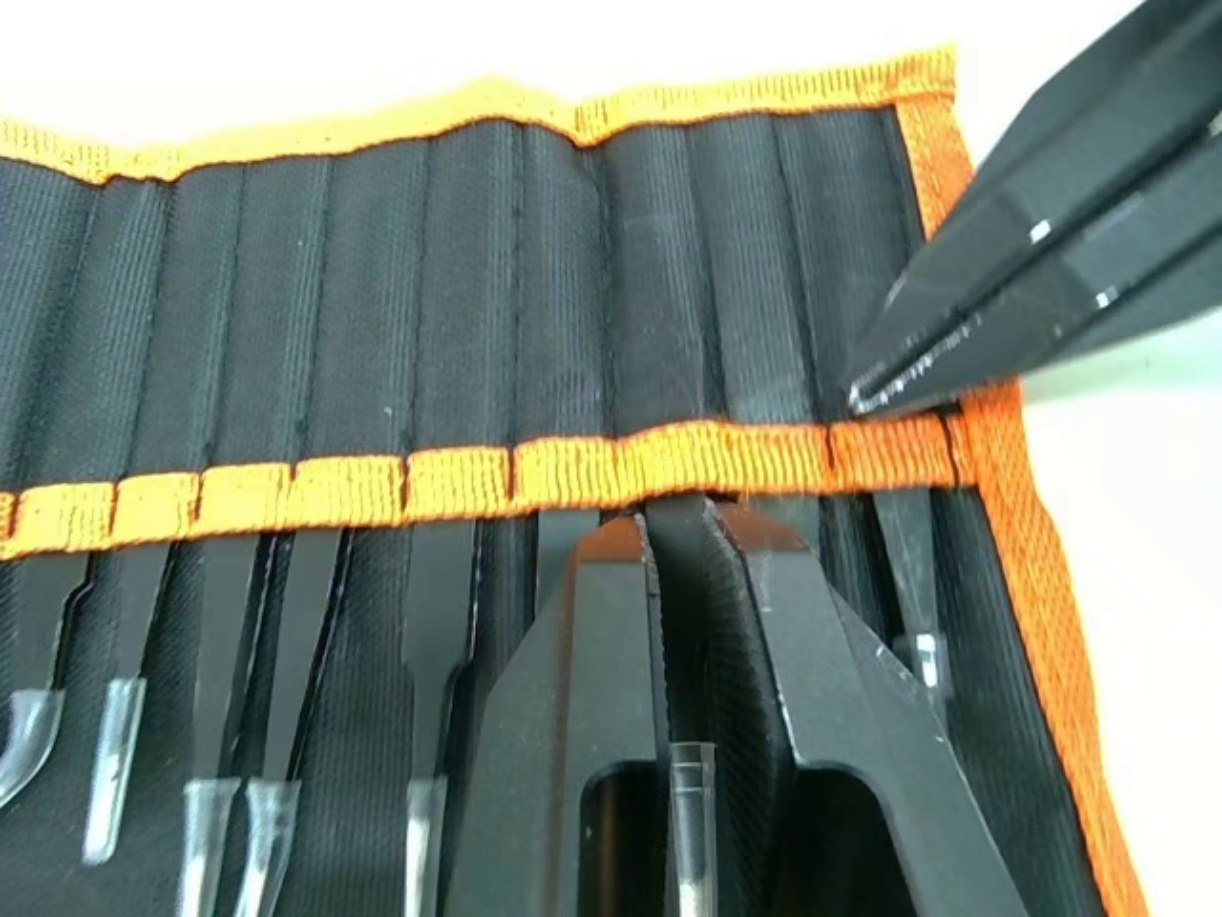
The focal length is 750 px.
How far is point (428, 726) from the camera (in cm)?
10.1
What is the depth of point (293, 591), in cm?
10.4
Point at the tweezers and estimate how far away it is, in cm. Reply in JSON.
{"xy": [1079, 247], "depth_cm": 9.1}
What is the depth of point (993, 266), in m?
0.095
